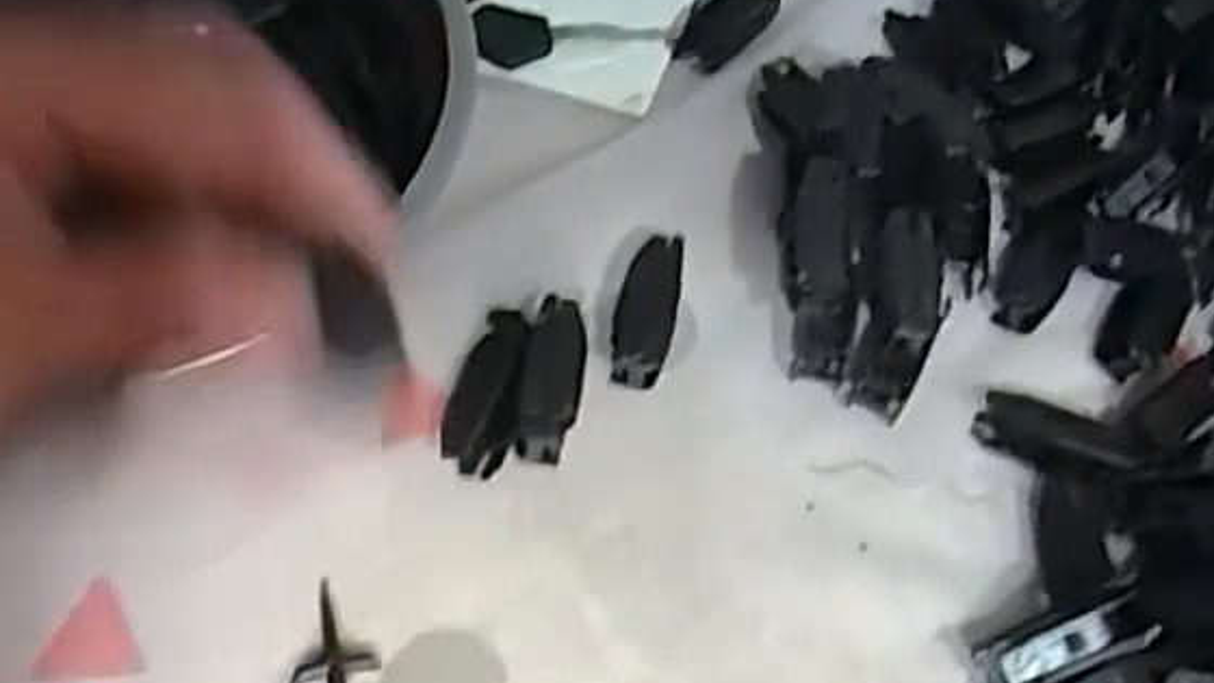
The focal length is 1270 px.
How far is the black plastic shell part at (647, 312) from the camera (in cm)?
38.9
